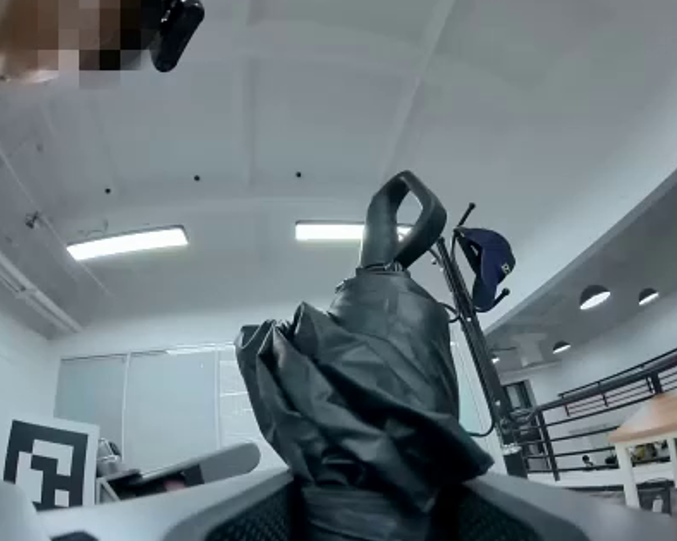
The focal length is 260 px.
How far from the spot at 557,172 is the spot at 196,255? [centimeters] 433.0 cm.
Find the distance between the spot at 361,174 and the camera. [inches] 126.0 in.
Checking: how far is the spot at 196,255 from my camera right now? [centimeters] 333.2 cm.
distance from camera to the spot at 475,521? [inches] 2.2 in.
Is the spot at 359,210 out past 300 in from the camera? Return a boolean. False
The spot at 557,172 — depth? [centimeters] 218.2 cm.
